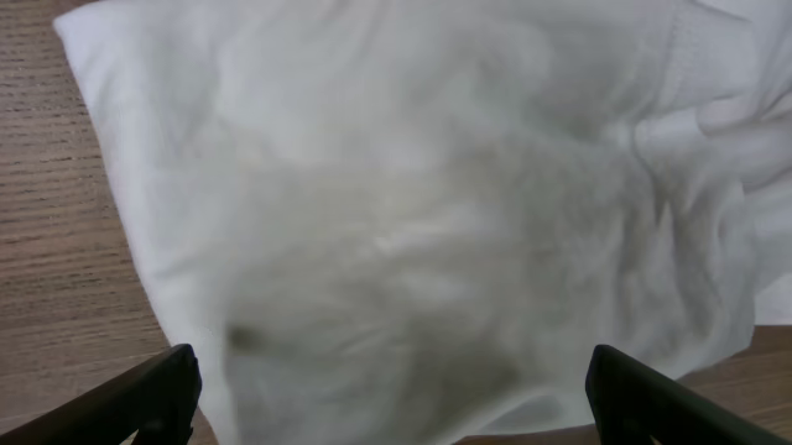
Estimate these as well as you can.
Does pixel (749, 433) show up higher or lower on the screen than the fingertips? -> Lower
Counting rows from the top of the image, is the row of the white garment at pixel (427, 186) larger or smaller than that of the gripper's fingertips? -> Smaller
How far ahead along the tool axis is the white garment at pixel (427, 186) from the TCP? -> ~7.2 cm
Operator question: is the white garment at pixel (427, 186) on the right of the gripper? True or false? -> True
